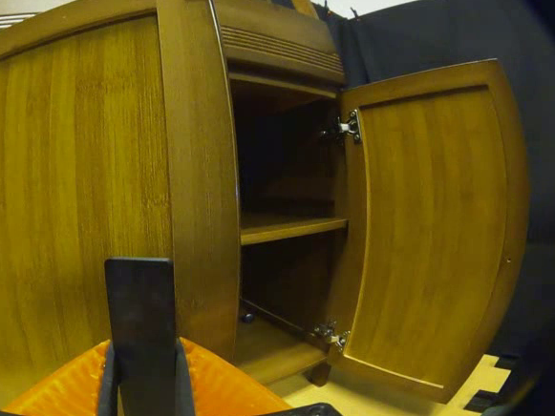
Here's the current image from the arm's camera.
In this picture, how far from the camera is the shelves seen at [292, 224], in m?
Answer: 0.392 m.
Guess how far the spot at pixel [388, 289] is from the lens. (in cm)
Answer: 41.4 cm.
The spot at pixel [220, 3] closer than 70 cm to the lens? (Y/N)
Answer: Y.
